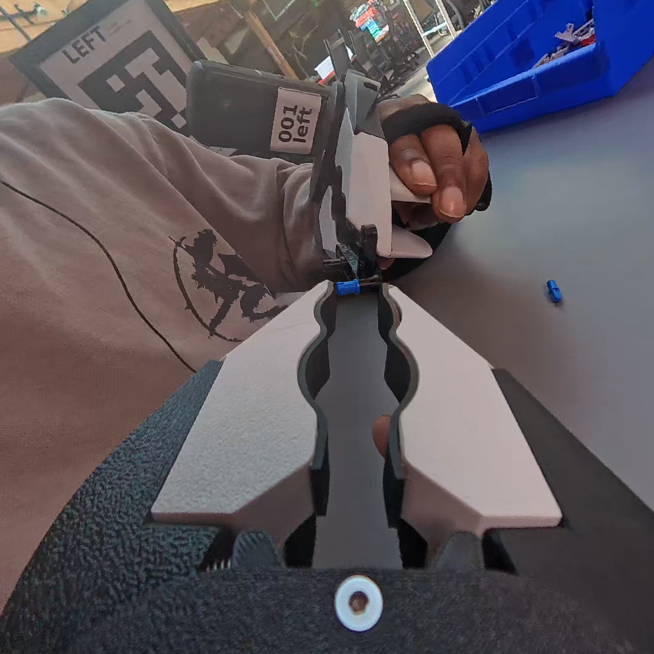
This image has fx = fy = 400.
Question: Taking 0.55 metres as the threshold, is the spot at (x=432, y=261) beyond it from the camera?
Answer: nope

Question: does the spot at (x=482, y=313) sit further than 0.5 metres away from the lens
Answer: nope

Question: Along the camera's optical axis, how much farther is the spot at (x=106, y=0) than the spot at (x=105, y=509)?
Answer: 0.585 metres

Question: Estimate the camera's range to the spot at (x=225, y=456).
Answer: 0.075 metres

Question: Distance of the spot at (x=553, y=476) relative to the spot at (x=432, y=261)?
Answer: 0.295 metres

